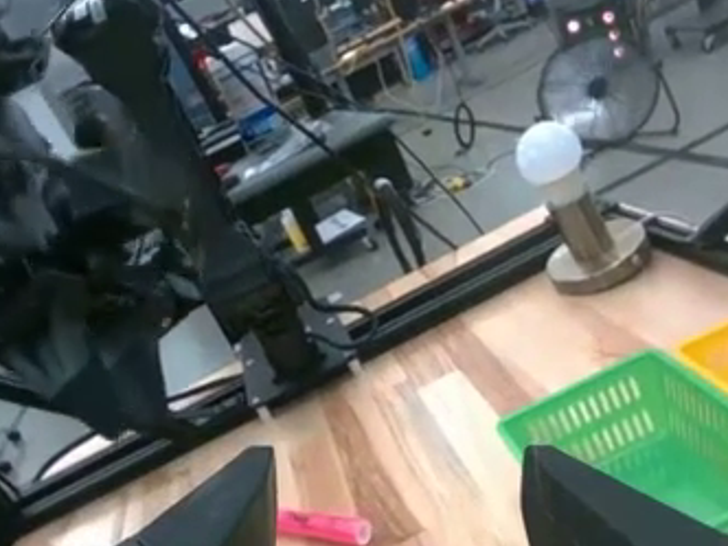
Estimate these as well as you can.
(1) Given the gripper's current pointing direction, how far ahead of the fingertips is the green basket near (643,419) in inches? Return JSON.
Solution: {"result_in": 12.4}
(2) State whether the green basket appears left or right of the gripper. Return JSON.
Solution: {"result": "right"}
